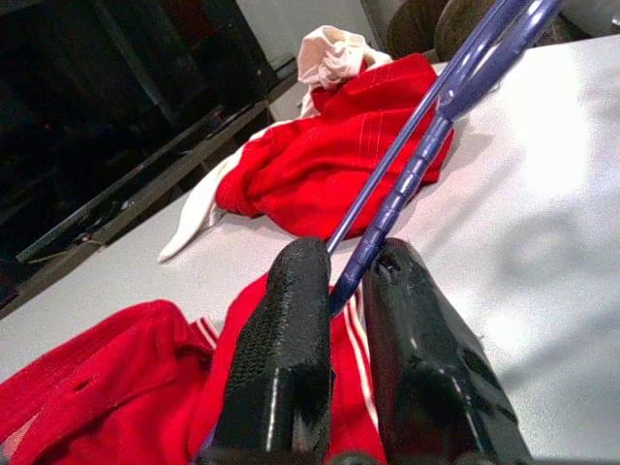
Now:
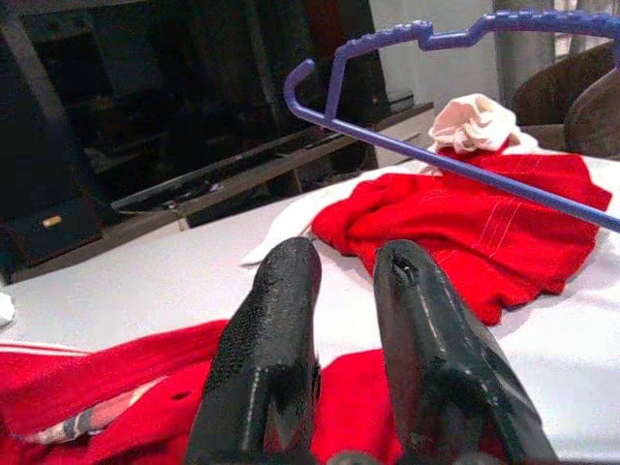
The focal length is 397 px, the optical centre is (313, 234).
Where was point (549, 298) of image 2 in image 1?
[429, 188]
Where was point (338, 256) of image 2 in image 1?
[248, 220]
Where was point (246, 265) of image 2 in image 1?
[165, 261]
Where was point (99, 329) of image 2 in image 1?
hidden
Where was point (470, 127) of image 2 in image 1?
[329, 60]
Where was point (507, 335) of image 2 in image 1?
[400, 230]
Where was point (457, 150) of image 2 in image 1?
[325, 86]
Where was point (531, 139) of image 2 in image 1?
[384, 56]
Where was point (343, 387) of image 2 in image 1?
hidden
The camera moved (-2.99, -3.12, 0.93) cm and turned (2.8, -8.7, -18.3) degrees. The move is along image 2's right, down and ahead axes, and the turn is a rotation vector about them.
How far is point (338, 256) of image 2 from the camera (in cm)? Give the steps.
Same point in image 1: (248, 220)
Lens distortion: small
Without the rotation = (248, 220) rotated by (-2.8, 8.7, 18.3) degrees = (312, 229)
Shift in y = 229 - 256 = -27 px
Pixels from centre = 229 - 234 = -5 px
Depth = (focal length * move down - pixels from centre * move ahead) / shift = (397 * (-3.12) - (-5) * 0.93) / (-27) = (-1238.64 - (-4.65)) / (-27) = -1233.99 / (-27) = 45.7 cm
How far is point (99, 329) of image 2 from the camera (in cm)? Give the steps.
Same point in image 1: hidden, so can't triangulate
Depth ~ 46.5 cm
